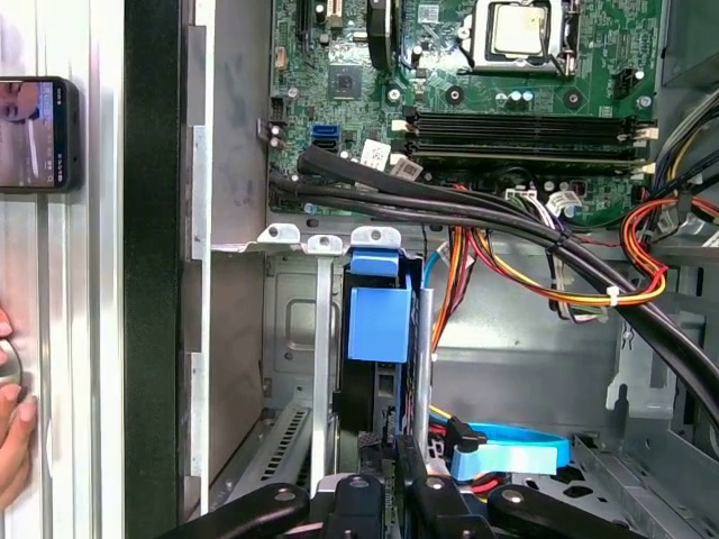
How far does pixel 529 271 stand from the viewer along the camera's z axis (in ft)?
1.004

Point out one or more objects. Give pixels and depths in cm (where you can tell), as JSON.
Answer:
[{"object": "disk", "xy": [376, 320], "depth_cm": 15.7}, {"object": "phone", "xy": [39, 134], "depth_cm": 30.6}, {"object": "blue ribbon cable", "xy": [511, 453]}]

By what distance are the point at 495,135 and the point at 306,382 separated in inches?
8.21

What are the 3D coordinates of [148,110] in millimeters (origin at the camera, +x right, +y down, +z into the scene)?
(-67, -52, 140)

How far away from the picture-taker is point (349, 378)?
0.532 feet

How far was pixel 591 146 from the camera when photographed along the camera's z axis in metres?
0.278

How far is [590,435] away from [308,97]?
0.302 metres

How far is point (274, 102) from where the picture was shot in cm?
28.6

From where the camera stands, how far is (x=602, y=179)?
11.15 inches

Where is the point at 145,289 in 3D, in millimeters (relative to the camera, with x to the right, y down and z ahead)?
(-70, 5, 144)

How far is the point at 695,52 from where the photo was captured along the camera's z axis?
254 millimetres

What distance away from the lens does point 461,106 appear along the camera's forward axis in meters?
0.284

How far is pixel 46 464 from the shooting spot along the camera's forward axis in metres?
0.339

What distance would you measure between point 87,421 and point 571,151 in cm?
39.2

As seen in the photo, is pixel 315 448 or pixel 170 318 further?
pixel 315 448

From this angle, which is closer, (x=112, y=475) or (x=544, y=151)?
(x=544, y=151)

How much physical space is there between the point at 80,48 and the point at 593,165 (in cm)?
35.5

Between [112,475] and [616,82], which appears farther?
[112,475]
